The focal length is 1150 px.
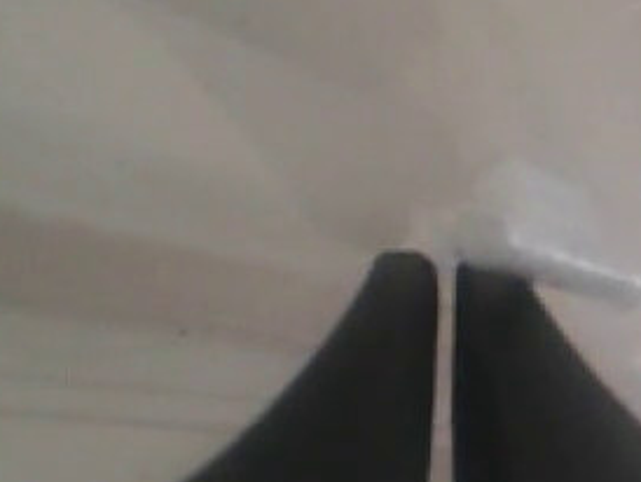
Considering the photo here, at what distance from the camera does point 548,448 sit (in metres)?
0.080

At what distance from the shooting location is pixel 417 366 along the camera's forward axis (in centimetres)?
9.4

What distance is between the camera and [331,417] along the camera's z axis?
0.085m

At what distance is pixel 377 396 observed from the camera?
0.089 m
